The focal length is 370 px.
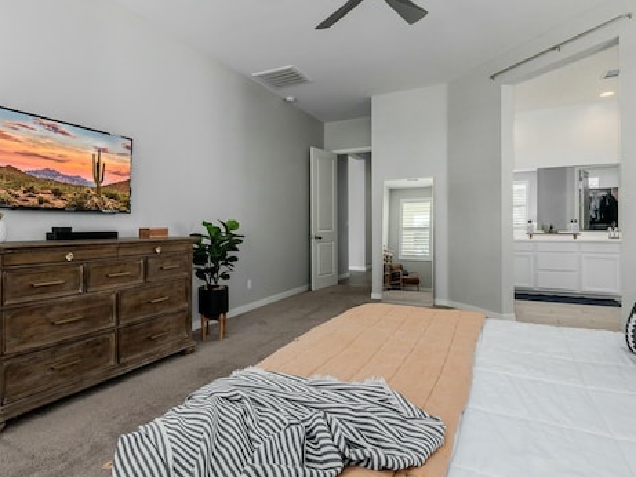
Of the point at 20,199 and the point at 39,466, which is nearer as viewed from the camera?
the point at 39,466

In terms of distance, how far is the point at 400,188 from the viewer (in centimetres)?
558

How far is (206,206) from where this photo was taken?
3.98m

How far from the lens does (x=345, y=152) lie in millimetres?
6881

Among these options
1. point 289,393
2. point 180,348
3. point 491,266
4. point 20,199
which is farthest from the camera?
point 491,266

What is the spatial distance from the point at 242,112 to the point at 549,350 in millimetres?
3998

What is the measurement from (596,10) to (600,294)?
154 inches

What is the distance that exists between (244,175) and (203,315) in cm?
193

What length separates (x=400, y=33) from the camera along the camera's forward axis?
147 inches

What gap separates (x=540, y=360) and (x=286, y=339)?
2327 mm

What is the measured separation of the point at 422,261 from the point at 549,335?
3.46m

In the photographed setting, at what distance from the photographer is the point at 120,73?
294 centimetres

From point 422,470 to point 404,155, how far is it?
5.06 m

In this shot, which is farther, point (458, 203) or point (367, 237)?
point (367, 237)

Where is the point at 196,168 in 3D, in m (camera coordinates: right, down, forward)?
(-1.32, -0.76, 3.82)

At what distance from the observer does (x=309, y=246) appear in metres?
6.35

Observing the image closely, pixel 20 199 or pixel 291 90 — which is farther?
pixel 291 90

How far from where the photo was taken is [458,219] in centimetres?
516

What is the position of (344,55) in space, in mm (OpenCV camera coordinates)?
(273, -2066, 4151)

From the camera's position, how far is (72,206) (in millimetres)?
2541

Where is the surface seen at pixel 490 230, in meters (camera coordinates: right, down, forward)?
(2.03, -0.10, 4.71)

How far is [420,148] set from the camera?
17.8ft

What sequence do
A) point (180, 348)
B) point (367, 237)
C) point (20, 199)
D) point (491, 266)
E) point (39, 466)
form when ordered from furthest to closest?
point (367, 237) > point (491, 266) > point (180, 348) > point (20, 199) > point (39, 466)
